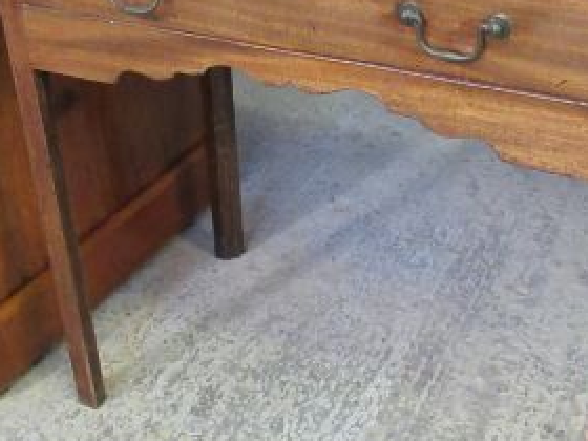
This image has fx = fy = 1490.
how about the drawer front near (x=343, y=9), is it farther than 300cm from the camera Nope
how about the surface at (x=64, y=59), is it farther than 100cm from the camera Yep
how about the brass drop loop handle near (x=450, y=55), is it farther than 62cm from the camera Yep
how about the surface at (x=553, y=26), is it farther than 99cm from the camera Yep
how about the surface at (x=173, y=253), is it farther than 100cm from the camera Yep
how about the surface at (x=347, y=311), is it farther than 300cm from the camera Nope
how far apart the drawer front near (x=343, y=9) and the brass drop loop handle near (x=450, y=55)
Reply in plain English. Around 12cm, point to point.
